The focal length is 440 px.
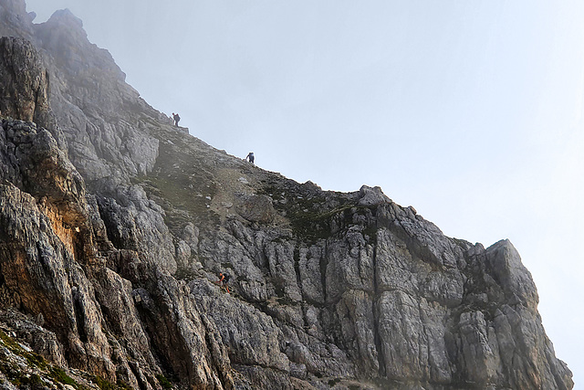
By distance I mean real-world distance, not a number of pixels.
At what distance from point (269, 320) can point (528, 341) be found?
100 feet

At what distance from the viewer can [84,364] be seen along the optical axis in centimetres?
2555

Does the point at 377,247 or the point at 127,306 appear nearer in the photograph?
the point at 127,306

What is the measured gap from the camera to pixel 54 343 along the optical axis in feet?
78.1

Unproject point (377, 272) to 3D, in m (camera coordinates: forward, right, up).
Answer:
(59.84, 11.65, -10.59)

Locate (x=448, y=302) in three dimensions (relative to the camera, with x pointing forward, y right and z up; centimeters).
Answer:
(5809, 2075, -1428)

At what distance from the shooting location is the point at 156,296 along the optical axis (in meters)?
37.2

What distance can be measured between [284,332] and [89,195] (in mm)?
26972

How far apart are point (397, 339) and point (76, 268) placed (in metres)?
38.1

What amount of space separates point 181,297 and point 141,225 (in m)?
20.0

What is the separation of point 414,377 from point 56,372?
137 feet

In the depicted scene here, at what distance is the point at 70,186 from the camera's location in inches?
1378

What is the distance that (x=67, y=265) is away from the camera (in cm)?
2938

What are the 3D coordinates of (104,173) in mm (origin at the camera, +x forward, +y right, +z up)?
(68562, -29343, 3427)

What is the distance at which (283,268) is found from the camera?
62812 mm

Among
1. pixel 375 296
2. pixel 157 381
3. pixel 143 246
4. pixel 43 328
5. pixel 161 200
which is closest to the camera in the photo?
pixel 43 328

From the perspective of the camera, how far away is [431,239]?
6444 cm

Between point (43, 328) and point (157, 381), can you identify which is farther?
point (157, 381)

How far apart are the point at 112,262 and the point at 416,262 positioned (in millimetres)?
41174

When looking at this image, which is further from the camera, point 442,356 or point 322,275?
point 322,275

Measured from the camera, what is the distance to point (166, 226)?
204 ft

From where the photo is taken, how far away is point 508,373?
5028 centimetres

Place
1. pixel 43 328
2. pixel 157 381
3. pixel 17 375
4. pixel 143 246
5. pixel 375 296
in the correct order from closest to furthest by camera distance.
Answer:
pixel 17 375 → pixel 43 328 → pixel 157 381 → pixel 143 246 → pixel 375 296
